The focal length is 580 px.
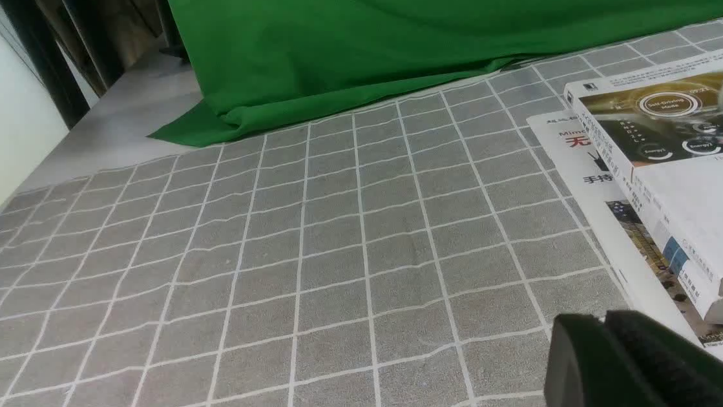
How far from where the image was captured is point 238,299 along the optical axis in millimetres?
384

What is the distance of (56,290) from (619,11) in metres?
0.565

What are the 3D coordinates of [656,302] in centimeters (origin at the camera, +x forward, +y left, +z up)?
(29.6, -15.1, -5.1)

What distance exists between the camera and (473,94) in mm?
546

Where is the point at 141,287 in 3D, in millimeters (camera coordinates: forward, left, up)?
(422, 156, -60)

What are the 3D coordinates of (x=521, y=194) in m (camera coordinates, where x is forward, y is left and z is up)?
(0.401, -0.111, 0.006)

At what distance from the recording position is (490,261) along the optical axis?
0.354 meters

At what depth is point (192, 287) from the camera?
40.7 centimetres

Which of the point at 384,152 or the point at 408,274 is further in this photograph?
the point at 384,152

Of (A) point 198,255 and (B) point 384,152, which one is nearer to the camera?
(A) point 198,255

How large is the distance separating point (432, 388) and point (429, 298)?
0.209ft

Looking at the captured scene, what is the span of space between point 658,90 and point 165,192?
0.413 m

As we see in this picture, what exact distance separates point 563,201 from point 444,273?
0.098m

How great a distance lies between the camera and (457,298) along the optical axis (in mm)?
335

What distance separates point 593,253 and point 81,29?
0.854 meters

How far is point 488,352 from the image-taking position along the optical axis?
0.979 feet

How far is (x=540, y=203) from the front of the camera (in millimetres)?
387

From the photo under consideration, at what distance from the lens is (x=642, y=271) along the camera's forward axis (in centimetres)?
31.6

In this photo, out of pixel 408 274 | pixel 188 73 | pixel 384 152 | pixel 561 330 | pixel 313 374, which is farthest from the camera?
pixel 188 73

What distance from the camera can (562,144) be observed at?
43.9cm

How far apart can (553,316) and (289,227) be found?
0.209 m

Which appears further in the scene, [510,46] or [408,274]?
[510,46]

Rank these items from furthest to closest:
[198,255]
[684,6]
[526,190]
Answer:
[684,6]
[198,255]
[526,190]
